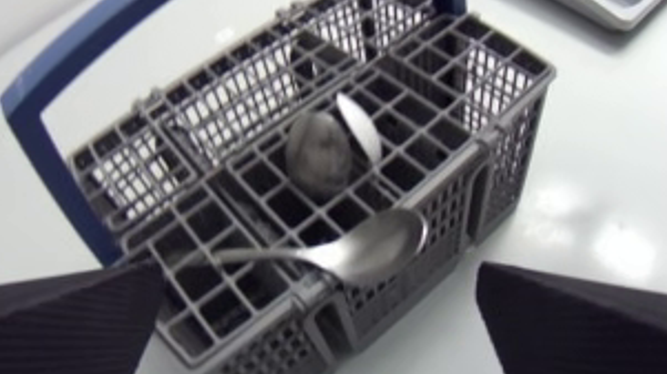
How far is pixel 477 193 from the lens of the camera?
10.03 inches

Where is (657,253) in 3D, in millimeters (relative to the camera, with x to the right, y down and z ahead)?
(213, 47, 281)

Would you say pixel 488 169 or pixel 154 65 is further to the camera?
pixel 154 65

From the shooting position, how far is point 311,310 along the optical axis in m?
0.197

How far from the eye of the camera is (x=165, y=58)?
1.572 feet

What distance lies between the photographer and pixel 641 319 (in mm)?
59

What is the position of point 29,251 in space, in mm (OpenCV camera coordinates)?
(-249, 57, 358)

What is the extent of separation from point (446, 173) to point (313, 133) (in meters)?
0.056

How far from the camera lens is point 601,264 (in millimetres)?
286

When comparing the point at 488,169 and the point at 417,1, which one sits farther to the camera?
the point at 417,1

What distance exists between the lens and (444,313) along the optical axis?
0.288m

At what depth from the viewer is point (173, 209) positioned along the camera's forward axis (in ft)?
0.679

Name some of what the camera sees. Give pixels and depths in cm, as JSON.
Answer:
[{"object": "spoon", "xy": [342, 253], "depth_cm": 18.0}]

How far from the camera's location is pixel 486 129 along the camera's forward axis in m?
0.208

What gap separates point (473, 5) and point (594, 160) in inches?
8.17

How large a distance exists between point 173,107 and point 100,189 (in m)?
0.066

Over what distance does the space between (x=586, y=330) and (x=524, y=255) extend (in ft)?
0.796
